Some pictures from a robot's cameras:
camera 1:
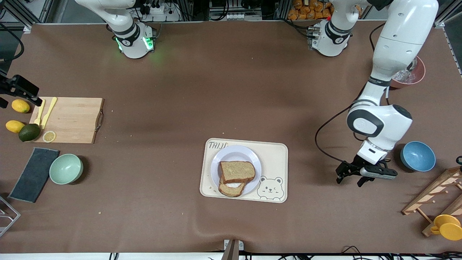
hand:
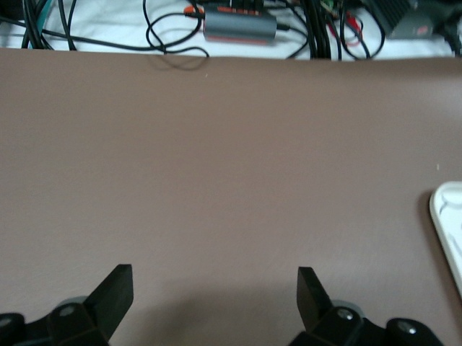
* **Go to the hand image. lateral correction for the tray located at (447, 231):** 23.4 centimetres to the right
